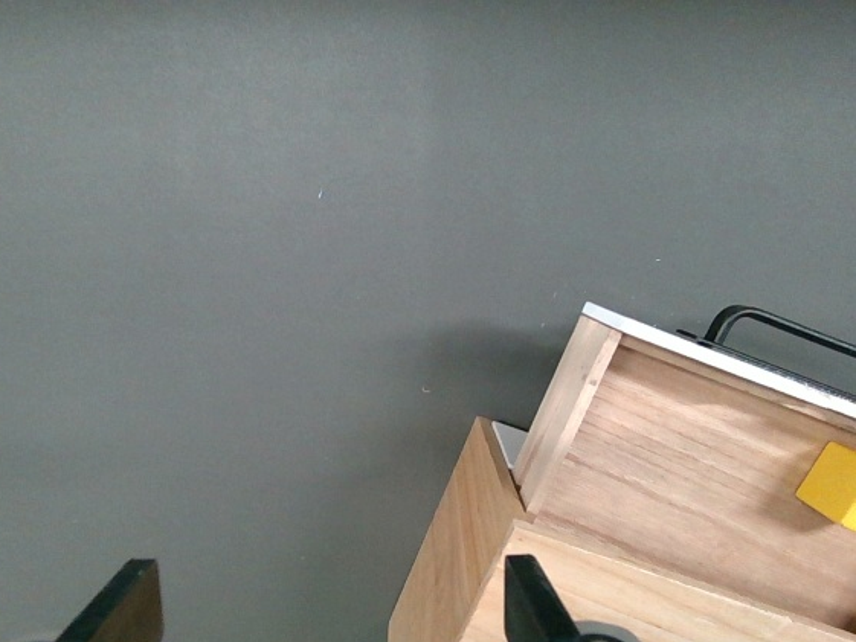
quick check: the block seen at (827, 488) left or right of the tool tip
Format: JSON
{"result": "right"}
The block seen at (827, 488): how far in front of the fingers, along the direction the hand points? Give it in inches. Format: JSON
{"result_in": 9.8}
